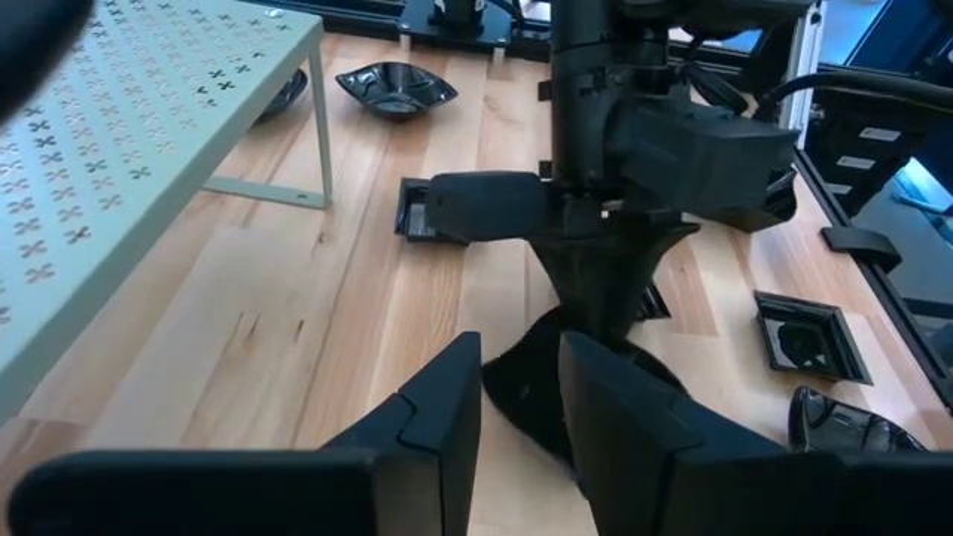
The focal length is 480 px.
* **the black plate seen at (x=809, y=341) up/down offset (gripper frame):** 9.7 centimetres down
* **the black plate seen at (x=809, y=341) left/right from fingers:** 21.0 centimetres right
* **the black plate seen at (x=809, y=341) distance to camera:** 32.1 centimetres
